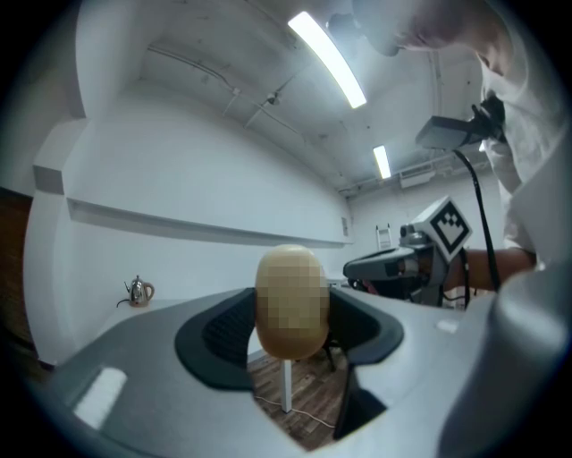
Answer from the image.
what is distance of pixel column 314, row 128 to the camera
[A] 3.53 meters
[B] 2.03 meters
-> [B]
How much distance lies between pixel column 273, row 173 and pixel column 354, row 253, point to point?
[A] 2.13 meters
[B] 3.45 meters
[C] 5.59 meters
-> [B]
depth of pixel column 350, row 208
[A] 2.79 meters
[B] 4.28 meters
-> [B]
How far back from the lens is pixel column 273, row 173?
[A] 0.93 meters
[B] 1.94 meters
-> [B]
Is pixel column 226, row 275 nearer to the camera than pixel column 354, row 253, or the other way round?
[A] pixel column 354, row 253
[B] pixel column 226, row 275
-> [B]
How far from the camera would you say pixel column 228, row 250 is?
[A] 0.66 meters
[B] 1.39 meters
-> [B]
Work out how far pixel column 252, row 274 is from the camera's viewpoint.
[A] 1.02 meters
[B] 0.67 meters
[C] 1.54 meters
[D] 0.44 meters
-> [C]
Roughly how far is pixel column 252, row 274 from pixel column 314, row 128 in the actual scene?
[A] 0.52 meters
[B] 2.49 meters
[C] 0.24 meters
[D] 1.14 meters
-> [B]
